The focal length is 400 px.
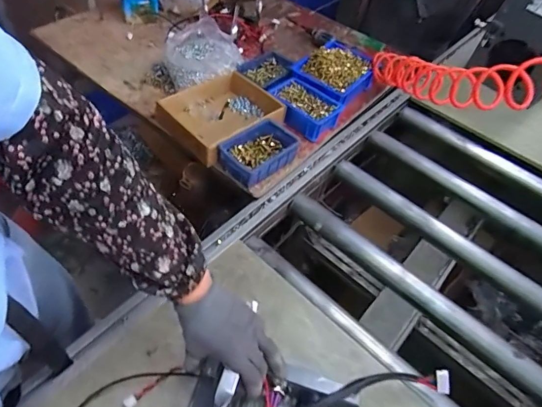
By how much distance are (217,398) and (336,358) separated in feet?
0.697

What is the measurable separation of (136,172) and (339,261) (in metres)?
0.748

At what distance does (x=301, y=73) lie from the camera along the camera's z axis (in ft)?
3.006

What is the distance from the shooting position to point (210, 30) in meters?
0.946

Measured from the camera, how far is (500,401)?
91.5 centimetres

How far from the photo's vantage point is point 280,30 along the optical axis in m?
1.164

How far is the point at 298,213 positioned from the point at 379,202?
0.185m

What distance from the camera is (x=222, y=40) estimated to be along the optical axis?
0.939 metres

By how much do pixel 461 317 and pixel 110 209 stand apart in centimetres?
59.3

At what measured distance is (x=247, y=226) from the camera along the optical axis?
748 mm

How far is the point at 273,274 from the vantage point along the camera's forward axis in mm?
670

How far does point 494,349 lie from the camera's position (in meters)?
0.680

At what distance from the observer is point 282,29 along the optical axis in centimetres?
116.7

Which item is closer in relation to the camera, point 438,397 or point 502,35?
point 438,397

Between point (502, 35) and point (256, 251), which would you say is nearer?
point (256, 251)

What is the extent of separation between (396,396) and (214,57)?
0.705 metres

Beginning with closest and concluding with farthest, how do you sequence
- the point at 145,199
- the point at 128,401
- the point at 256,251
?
the point at 145,199 < the point at 128,401 < the point at 256,251

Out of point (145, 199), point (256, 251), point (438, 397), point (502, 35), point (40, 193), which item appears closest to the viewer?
point (40, 193)

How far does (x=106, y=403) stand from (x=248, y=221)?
0.365m

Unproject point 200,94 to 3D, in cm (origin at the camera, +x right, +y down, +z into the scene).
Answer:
(-16.4, -25.2, 88.4)

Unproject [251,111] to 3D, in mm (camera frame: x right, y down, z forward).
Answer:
(-47, -213, 897)

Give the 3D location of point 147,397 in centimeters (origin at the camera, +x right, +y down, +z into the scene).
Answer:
(-16.3, 25.0, 52.6)

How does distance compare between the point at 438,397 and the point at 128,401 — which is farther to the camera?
the point at 438,397
